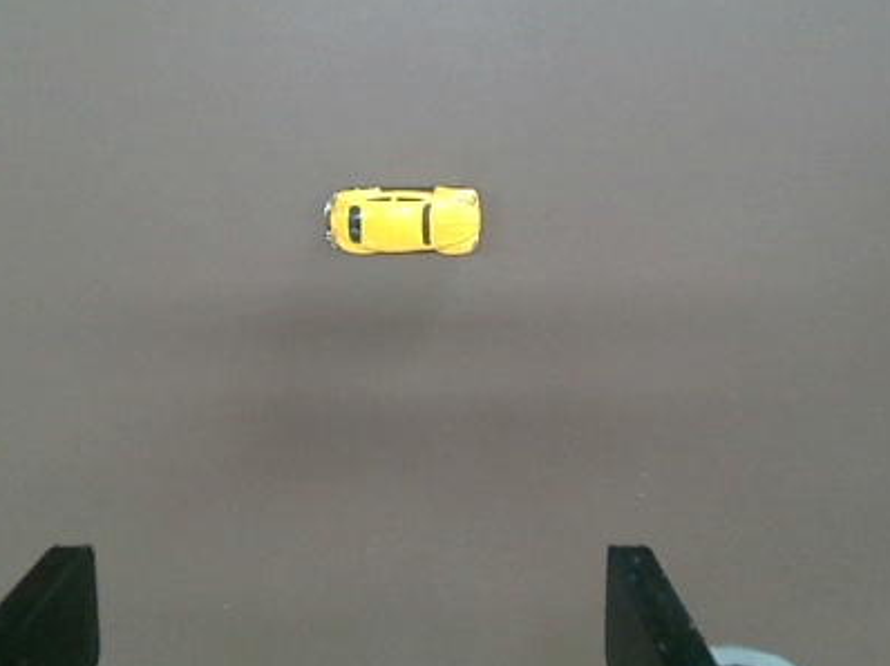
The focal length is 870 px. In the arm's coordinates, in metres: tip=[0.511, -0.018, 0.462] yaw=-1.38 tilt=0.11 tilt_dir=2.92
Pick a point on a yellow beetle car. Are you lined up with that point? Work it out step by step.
Yellow beetle car: pixel (365, 220)
Going straight down, the gripper lands at: (422, 203)
Error right in the image ~ -0.040 m
Error up in the image ~ -0.010 m
Image right, in the arm's axes = (cos(yaw), sin(yaw)) = (cos(-1.38), sin(-1.38)) = (0.190, -0.982)
Image up, in the arm's axes = (-sin(yaw), cos(yaw)) = (0.982, 0.190)
Move = error right * image right + error up * image up = -0.040 * (0.190, -0.982) + (-0.010) * (0.982, 0.190) = (-0.017, 0.037) m
New position = tip + move = (0.511, -0.018) + (-0.017, 0.037) = (0.494, 0.019) m
Length of the move = sqrt((-0.017)**2 + 0.037**2) = 0.041 m
Lined up (within 0.02 m)? 0.041 >= 0.02, so no
